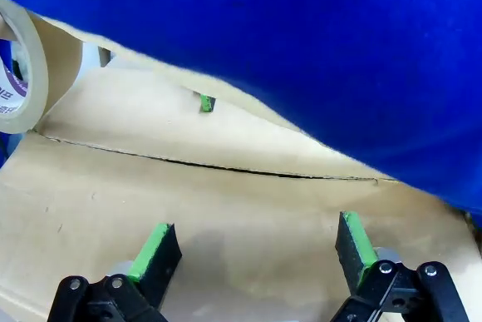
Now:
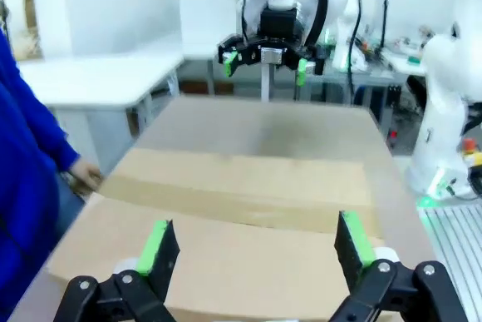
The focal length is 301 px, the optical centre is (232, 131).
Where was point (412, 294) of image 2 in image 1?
on the gripper
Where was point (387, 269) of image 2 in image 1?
on the gripper
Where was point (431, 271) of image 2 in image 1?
on the gripper
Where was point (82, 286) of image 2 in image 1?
on the gripper
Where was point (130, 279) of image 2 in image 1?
on the gripper
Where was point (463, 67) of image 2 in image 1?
out of view
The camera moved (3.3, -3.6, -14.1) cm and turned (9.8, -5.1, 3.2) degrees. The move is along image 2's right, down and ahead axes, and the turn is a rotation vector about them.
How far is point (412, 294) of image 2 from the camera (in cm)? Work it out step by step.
Same point in image 1: it moves with the camera, so can't triangulate
Depth by eye: about 8.2 cm
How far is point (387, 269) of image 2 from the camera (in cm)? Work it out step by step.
Same point in image 1: it moves with the camera, so can't triangulate
Depth by eye: about 8.7 cm
